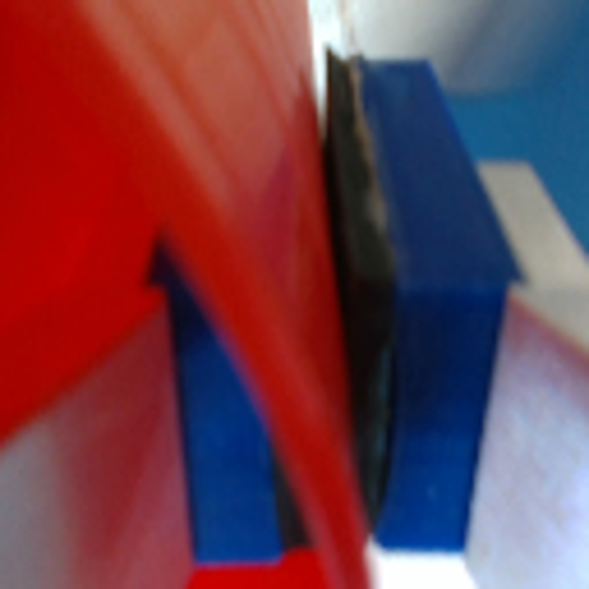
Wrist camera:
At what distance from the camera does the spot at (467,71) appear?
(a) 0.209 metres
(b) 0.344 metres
(a) 0.209 metres
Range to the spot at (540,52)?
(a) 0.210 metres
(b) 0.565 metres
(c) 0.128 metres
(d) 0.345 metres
(a) 0.210 metres
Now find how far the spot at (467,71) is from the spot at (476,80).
0.005 metres
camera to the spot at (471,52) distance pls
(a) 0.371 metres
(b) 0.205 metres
(b) 0.205 metres
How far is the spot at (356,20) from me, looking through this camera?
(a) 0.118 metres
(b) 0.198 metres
(b) 0.198 metres
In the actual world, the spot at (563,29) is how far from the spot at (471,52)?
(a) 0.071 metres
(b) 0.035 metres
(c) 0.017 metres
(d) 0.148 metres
(b) 0.035 metres
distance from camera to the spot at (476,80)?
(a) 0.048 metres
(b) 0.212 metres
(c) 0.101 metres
(b) 0.212 metres
